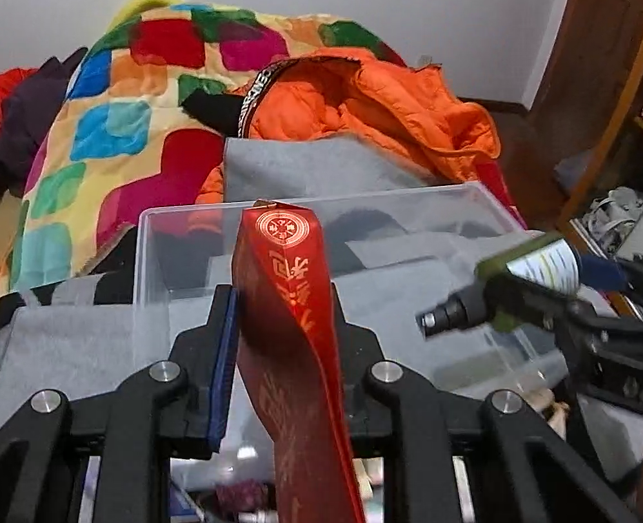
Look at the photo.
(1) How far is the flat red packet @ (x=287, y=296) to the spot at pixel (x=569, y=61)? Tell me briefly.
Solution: Roughly 245 centimeters in a straight line.
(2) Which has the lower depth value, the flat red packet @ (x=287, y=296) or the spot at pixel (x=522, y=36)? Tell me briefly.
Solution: The flat red packet @ (x=287, y=296), I think.
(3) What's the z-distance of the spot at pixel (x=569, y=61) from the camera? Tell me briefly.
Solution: Roughly 172 centimeters.
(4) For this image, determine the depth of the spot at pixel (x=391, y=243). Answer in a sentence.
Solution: The depth is 32 centimeters.
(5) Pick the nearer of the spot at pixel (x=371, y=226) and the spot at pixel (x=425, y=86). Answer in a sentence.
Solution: The spot at pixel (x=371, y=226) is nearer.
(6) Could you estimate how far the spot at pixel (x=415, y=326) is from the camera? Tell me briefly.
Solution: About 29 centimeters.
